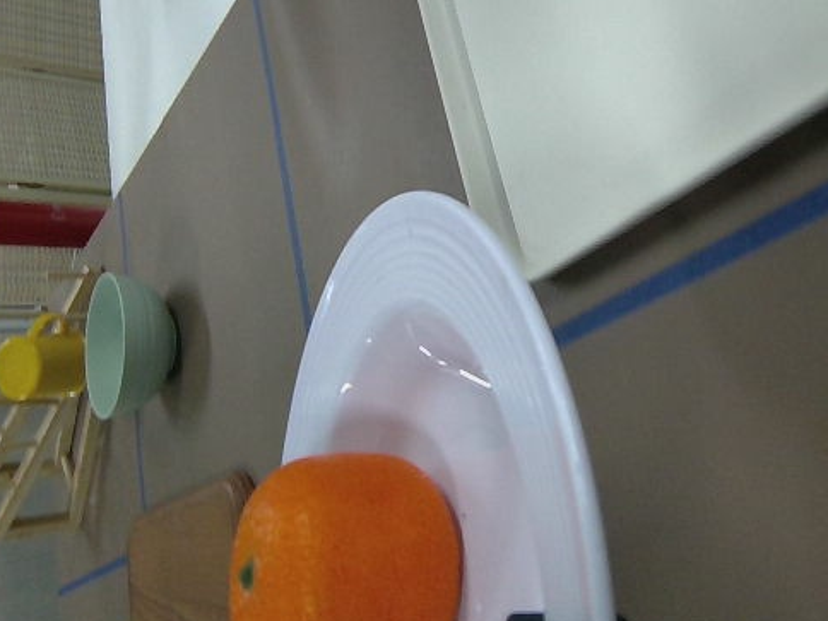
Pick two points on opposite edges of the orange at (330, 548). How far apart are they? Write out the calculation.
True span ≈ 5.9 cm
Edge pixels: (233, 548), (461, 548)
Span in the image = 461 − 233 = 228 px
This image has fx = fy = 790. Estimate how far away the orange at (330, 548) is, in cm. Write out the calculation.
Depth = focal length × true span ÷ span in the image = 790 × 5.9 ÷ 228 = 20.4 cm
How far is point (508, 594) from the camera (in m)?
0.192
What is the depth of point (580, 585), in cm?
11.7
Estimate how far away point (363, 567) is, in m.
0.196
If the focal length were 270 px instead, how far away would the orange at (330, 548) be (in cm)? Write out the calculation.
Depth = focal length × true span ÷ span in the image = 270 × 5.9 ÷ 228 = 7.0 cm
